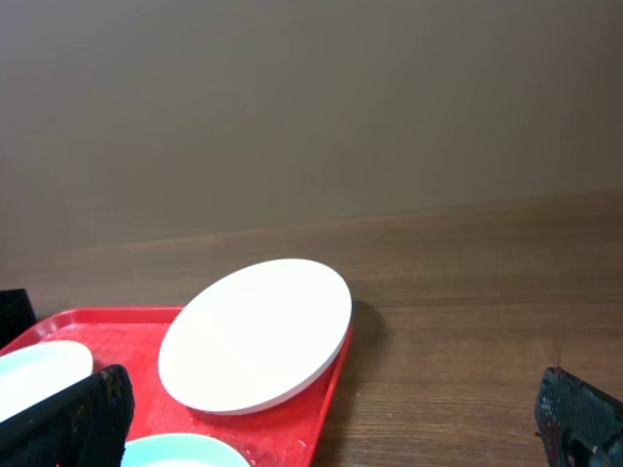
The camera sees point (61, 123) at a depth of 68.2 centimeters.
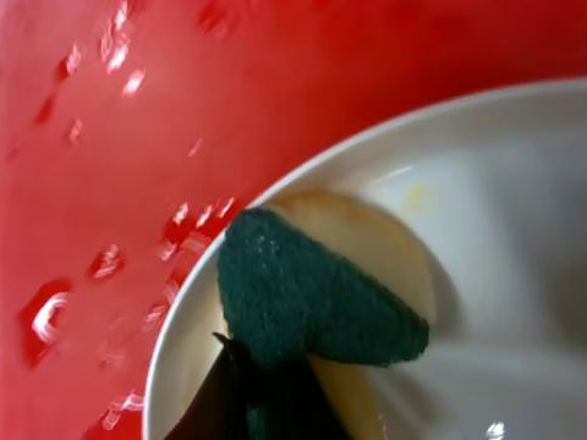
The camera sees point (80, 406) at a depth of 13.0 centimeters.
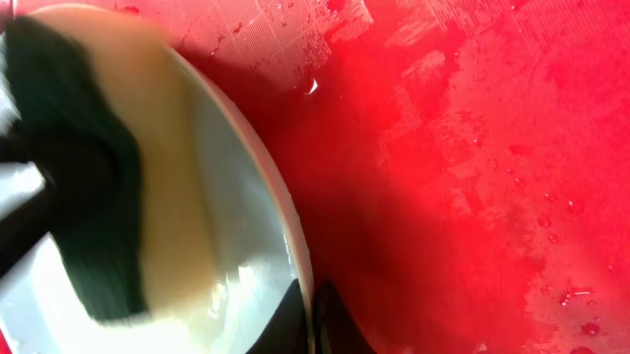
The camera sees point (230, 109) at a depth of 9.5 centimeters.
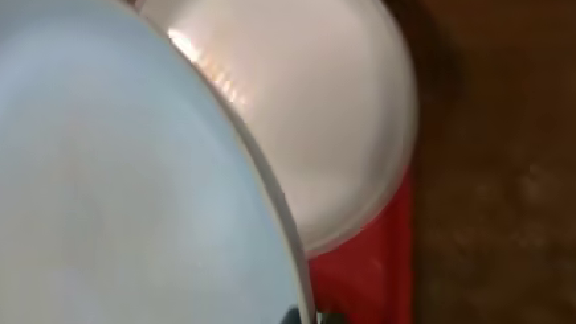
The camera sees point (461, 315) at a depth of 24.8 centimeters.
